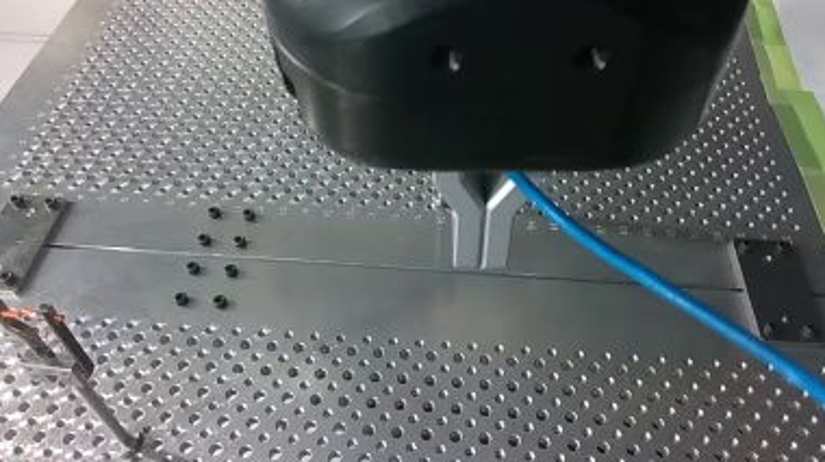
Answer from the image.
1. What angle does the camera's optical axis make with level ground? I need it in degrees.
51
